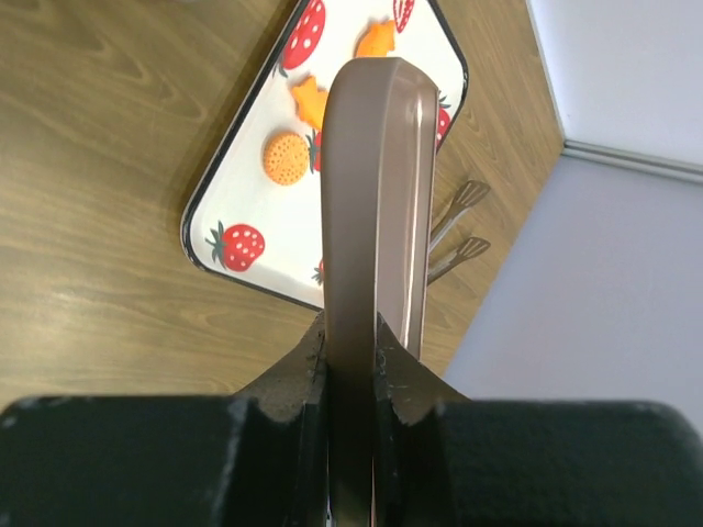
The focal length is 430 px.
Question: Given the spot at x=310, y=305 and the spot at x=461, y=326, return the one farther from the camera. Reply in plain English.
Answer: The spot at x=461, y=326 lies farther out.

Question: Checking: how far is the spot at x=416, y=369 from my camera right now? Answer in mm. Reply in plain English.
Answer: Looks like 92 mm.

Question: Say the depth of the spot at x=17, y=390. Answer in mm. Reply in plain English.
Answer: Estimated at 318 mm.

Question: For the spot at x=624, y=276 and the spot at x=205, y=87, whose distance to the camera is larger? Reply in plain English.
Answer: the spot at x=624, y=276

